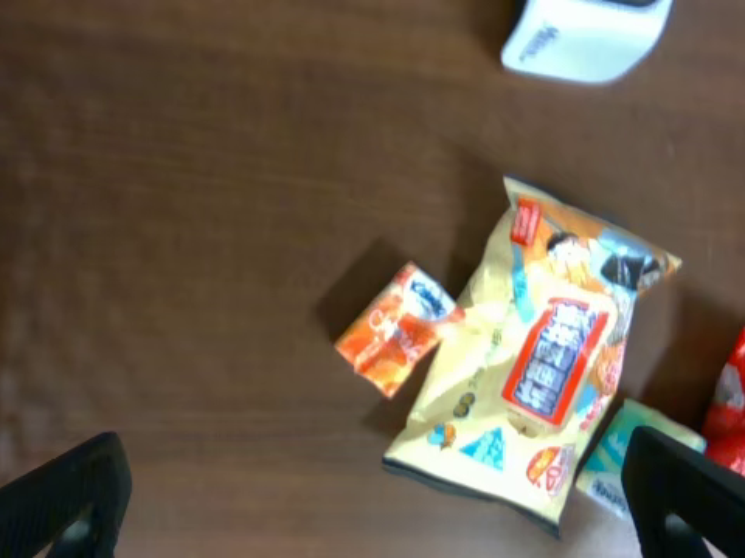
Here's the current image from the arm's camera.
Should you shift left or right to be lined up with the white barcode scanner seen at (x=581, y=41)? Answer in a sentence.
Horizontally, the white barcode scanner seen at (x=581, y=41) is offset from the gripper to the right.
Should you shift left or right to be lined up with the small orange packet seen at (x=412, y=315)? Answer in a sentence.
Horizontally, the small orange packet seen at (x=412, y=315) is offset from the gripper to the right.
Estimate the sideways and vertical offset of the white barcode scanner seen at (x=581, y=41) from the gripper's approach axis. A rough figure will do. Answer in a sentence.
The alignment correction needed for the white barcode scanner seen at (x=581, y=41) in the gripper's frame is 5 inches to the right and 3 inches up.
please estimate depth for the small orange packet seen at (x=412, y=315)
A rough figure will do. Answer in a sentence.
The small orange packet seen at (x=412, y=315) has a depth from the camera of 13 inches.
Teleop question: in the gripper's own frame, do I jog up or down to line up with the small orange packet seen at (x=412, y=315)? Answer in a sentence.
For pointing at the small orange packet seen at (x=412, y=315), the required vertical shift in the gripper's frame is down.
